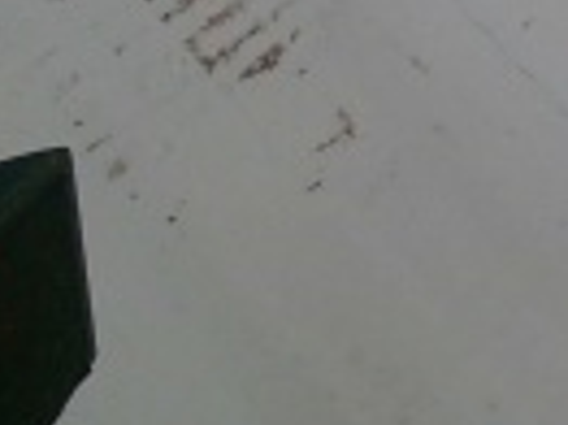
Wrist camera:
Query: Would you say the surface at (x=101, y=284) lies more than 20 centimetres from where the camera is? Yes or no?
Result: yes
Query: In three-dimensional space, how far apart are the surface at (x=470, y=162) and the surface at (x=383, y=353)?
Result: 6.3 centimetres
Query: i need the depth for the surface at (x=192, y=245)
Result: 27.9 centimetres
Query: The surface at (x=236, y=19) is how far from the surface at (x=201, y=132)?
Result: 4.0 centimetres
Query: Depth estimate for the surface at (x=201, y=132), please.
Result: 29.0 centimetres
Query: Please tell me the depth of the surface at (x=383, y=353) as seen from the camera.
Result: 26.5 centimetres
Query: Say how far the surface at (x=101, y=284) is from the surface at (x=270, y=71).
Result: 8.0 centimetres
